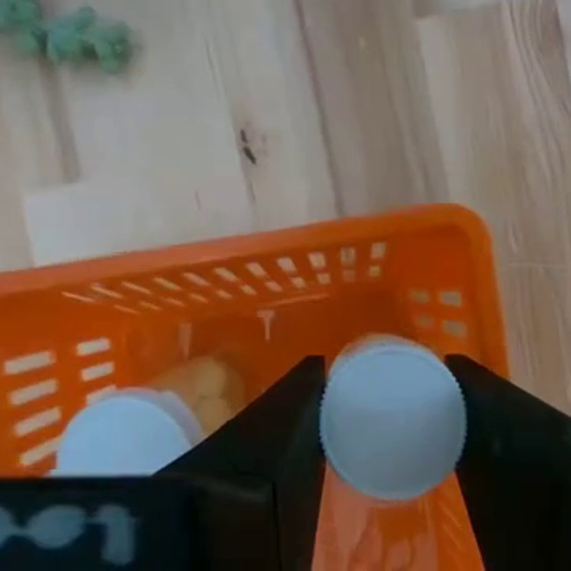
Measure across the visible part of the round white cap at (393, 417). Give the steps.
Actual size ≈ 2.7 cm
Opposite edges: (393, 337), (393, 500)
Apparent size = 500 - 337 = 163 px
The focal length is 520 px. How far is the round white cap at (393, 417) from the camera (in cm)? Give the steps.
Distance from the camera = focal length · actual size / apparent size = 520 · 2.7 / 163 = 8.6 cm
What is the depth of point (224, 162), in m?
0.16
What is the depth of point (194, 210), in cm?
15.9
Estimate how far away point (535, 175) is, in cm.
15.9
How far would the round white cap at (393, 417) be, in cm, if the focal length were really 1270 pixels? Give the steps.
Distance from the camera = focal length · actual size / apparent size = 1270 · 2.7 / 163 = 21.0 cm
